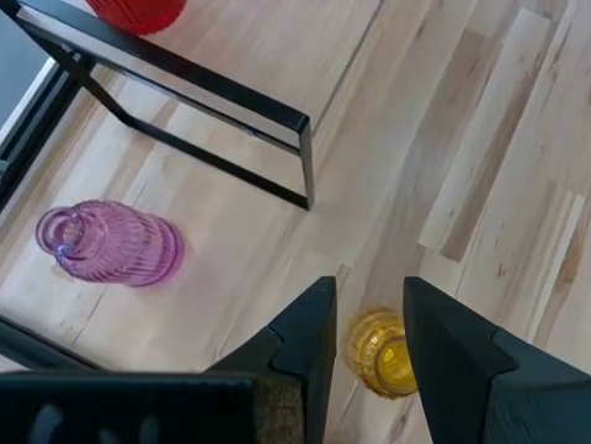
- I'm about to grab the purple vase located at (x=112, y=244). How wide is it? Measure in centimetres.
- approx. 5.8cm
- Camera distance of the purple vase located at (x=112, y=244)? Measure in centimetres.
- approx. 27.5cm
